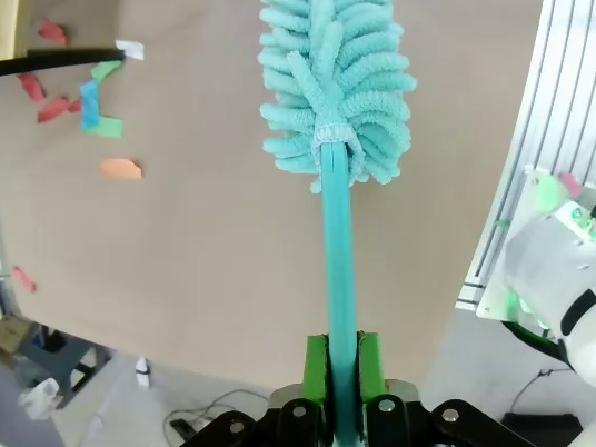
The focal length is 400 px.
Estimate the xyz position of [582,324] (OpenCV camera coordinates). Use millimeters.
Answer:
(288, 100, 330)

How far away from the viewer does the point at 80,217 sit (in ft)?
1.432

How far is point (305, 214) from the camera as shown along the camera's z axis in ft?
1.323

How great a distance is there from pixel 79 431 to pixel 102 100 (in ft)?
8.569

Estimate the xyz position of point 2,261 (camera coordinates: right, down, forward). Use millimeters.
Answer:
(-1545, 178, 1706)

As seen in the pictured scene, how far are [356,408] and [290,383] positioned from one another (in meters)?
0.400

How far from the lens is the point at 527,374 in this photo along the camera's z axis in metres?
1.411

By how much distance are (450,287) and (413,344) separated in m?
0.088

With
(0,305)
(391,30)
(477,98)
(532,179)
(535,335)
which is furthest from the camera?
(0,305)

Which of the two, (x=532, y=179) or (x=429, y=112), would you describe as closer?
(x=429, y=112)

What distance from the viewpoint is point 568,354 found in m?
0.344

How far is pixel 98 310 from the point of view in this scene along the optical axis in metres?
0.490

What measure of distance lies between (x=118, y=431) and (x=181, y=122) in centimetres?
234.3

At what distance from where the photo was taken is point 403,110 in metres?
0.144

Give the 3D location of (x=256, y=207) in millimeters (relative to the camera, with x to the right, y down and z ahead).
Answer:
(-42, -16, 407)

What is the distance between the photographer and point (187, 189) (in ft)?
1.336

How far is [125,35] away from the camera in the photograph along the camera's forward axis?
1.150 feet

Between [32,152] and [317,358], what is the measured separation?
453mm

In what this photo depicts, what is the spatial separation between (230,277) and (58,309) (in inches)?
11.15

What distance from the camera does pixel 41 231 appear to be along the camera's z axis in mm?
453

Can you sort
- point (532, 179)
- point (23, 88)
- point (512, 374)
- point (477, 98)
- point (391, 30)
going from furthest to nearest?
1. point (512, 374)
2. point (532, 179)
3. point (23, 88)
4. point (477, 98)
5. point (391, 30)

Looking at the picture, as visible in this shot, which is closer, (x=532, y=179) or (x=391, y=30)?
(x=391, y=30)

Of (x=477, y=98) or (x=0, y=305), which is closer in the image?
(x=477, y=98)
